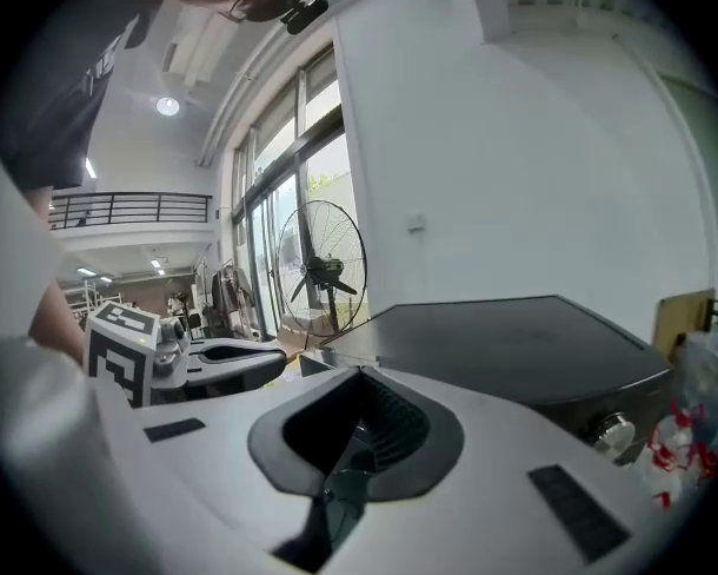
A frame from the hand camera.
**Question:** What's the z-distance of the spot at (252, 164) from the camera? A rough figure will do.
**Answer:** around 282 cm

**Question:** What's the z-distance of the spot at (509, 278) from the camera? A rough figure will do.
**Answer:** around 71 cm

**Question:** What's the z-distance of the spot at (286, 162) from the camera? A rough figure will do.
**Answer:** around 195 cm

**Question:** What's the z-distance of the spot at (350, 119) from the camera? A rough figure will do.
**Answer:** around 106 cm

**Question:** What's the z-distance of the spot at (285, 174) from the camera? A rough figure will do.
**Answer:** around 214 cm

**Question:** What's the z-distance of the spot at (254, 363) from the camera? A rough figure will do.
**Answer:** around 15 cm

